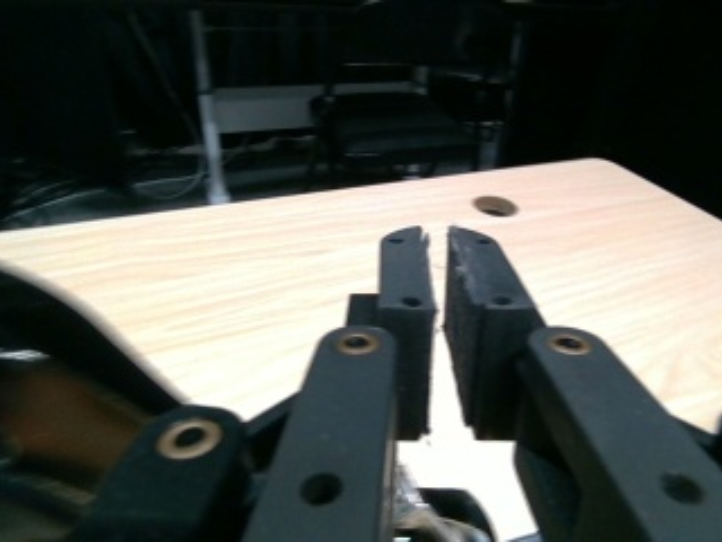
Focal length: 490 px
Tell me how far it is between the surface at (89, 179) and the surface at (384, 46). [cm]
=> 101.7 centimeters
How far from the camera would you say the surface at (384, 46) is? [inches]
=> 48.7 inches
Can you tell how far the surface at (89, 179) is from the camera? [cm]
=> 160.0 centimeters
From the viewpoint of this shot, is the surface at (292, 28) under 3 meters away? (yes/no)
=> Yes
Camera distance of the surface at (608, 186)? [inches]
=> 23.6 inches
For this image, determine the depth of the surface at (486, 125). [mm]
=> 1505 millimeters
